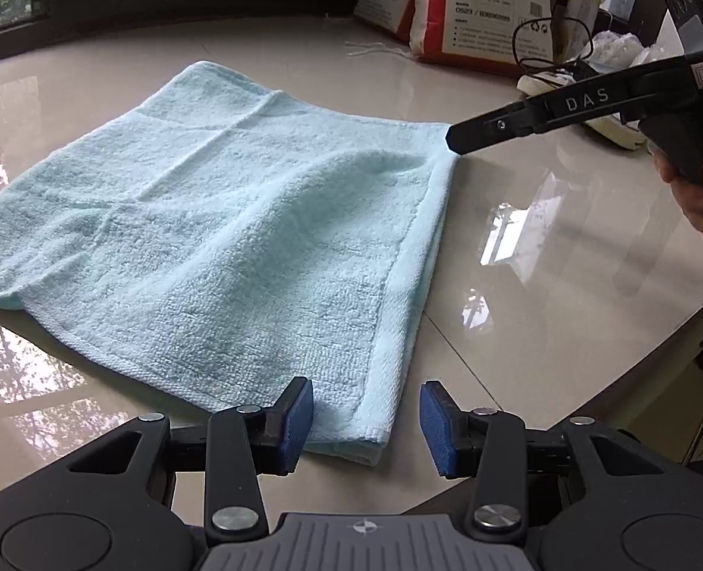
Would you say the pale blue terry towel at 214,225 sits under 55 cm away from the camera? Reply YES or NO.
YES

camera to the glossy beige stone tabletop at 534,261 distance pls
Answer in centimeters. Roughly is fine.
25 cm

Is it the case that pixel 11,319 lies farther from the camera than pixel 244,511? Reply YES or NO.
YES

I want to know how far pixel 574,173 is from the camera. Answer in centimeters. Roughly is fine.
36 cm

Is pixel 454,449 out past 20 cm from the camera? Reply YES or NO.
NO

